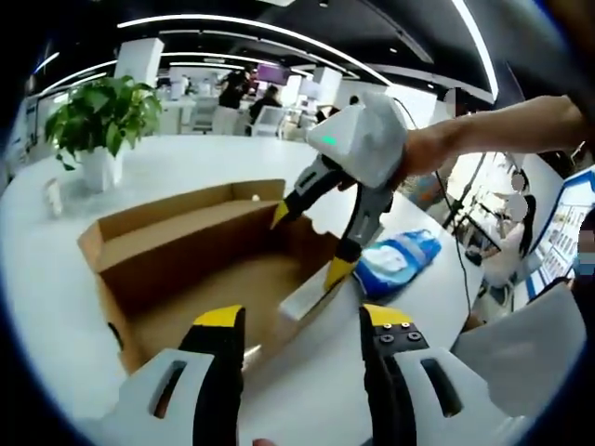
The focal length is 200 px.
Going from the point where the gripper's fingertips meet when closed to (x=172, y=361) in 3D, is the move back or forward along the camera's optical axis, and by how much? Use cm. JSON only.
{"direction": "back", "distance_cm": 7.6}

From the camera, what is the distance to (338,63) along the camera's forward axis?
450.7cm

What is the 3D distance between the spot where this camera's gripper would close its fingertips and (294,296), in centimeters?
8.7

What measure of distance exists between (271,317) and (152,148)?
2.625 feet

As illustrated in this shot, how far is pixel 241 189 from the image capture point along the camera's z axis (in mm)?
390

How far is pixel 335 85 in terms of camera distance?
5.486 m

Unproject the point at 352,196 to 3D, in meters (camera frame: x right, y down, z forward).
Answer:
(0.165, -0.088, 0.652)

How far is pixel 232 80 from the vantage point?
203.9cm

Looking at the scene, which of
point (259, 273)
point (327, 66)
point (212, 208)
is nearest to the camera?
point (259, 273)

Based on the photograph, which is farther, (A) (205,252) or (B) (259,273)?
(B) (259,273)

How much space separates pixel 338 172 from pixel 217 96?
116.71 inches

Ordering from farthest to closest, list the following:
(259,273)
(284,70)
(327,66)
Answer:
(327,66), (284,70), (259,273)

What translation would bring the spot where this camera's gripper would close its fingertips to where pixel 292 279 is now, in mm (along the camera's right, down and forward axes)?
(-16, 39, 176)

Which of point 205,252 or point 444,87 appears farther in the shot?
point 444,87

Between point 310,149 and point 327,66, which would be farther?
point 327,66

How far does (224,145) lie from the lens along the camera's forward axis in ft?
2.537

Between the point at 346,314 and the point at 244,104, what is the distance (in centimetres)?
304.8

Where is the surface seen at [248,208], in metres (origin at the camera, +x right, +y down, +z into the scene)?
(-0.082, -0.020, 0.284)

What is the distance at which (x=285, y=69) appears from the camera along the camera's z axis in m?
2.658

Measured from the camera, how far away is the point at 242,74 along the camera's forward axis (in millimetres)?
2064

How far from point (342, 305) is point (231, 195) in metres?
0.309

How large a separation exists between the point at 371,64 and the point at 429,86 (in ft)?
5.513

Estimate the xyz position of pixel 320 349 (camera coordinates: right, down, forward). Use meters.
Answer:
(0.020, 0.163, 0.214)

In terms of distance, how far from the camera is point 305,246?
0.307 m

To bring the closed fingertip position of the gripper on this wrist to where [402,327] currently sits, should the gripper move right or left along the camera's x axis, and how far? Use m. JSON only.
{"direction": "right", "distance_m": 0.050}

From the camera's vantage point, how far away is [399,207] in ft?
2.317

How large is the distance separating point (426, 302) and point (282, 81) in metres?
3.607
